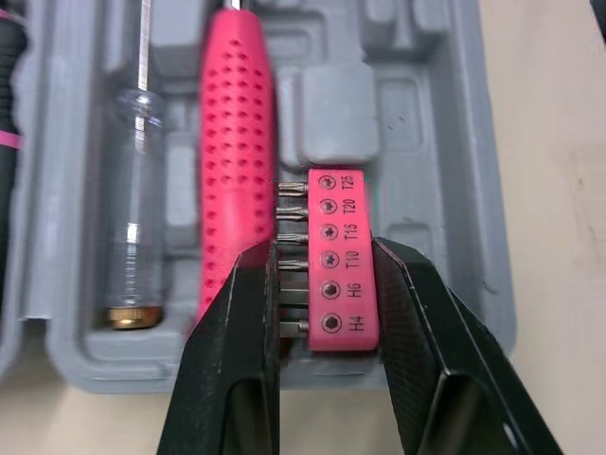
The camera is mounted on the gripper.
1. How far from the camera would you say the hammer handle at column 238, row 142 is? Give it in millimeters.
98 millimeters
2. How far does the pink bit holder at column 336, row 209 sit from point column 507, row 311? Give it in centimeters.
5.0 centimeters
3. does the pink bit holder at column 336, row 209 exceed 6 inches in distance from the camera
no
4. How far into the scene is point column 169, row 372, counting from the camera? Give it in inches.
3.6 inches
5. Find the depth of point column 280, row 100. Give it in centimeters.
10.5 centimeters
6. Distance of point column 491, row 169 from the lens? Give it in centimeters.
9.9 centimeters
